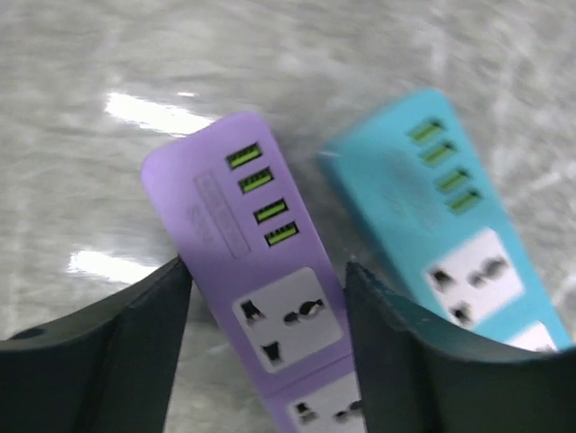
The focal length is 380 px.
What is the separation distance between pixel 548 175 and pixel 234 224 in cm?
15.6

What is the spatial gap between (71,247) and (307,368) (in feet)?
0.364

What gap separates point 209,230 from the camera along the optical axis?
0.129m

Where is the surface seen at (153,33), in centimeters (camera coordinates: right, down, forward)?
(-5.4, -7.3, 15.0)

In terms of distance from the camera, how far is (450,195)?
0.476ft

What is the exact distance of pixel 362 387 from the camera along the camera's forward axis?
0.386ft

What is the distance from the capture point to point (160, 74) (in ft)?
0.503

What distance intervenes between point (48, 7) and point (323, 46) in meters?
0.108

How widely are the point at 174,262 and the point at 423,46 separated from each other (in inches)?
5.45

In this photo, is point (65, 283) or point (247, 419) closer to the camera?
point (65, 283)

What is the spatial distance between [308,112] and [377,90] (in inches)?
1.25

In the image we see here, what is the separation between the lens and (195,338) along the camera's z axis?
173 mm

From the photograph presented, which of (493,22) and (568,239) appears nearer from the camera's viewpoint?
(493,22)

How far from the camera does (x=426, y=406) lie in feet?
0.217

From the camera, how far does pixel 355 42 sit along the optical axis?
0.529 ft

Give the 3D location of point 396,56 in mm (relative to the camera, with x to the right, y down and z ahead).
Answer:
(47, -69, 164)

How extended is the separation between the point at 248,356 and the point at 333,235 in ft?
0.213

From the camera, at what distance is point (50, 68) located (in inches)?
5.81

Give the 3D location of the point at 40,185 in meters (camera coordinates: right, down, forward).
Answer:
(-0.102, -0.013, 0.154)

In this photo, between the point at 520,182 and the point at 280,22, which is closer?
the point at 280,22

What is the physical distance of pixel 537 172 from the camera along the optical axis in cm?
18.2
